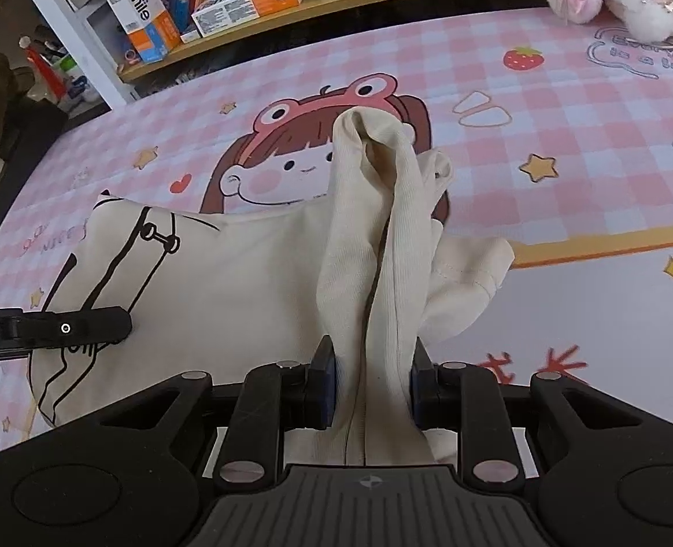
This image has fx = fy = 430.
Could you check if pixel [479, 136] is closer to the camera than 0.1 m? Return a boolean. false
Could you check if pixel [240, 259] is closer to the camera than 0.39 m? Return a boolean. true
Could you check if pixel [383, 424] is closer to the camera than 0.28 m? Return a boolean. true
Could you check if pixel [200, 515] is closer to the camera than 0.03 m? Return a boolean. false
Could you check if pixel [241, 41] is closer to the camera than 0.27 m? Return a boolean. false
